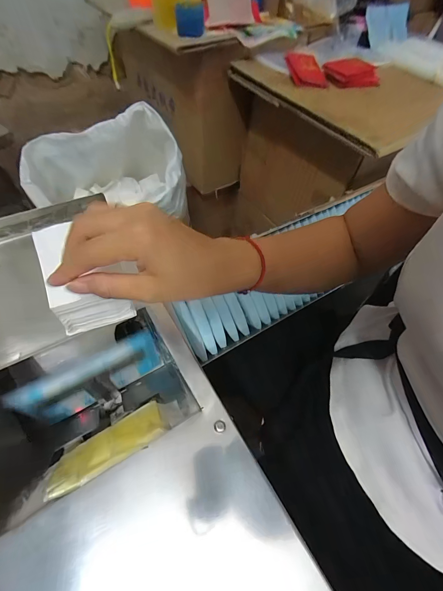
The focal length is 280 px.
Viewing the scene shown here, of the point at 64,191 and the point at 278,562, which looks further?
the point at 64,191

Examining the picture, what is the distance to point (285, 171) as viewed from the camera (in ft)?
2.62

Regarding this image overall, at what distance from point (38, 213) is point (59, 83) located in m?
1.22

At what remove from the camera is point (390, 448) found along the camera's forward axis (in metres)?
0.29

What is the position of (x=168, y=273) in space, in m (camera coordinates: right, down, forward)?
(-0.038, -0.016, 0.197)

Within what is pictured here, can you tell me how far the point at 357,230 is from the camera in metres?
0.31

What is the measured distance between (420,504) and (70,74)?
1634 mm

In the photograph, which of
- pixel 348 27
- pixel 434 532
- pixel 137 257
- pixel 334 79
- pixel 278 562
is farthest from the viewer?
pixel 348 27

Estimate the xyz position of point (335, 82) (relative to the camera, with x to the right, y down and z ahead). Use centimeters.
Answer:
(26.5, -49.5, 65.1)

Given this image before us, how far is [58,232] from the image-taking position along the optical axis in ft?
0.94

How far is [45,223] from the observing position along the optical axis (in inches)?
14.09

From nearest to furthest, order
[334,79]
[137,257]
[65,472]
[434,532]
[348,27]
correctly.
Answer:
1. [137,257]
2. [65,472]
3. [434,532]
4. [334,79]
5. [348,27]

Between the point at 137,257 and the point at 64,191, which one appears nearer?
the point at 137,257

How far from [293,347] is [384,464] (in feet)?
0.81

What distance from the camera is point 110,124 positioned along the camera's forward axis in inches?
27.12

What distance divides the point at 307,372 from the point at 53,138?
30.87 inches

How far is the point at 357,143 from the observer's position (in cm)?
51.2

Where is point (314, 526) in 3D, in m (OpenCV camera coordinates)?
(0.118, 0.293, 0.356)

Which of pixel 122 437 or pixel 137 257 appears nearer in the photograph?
pixel 137 257

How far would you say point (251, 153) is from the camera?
0.91 metres

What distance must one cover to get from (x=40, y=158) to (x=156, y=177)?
312 millimetres

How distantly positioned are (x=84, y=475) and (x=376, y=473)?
0.915ft

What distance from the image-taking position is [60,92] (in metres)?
1.19
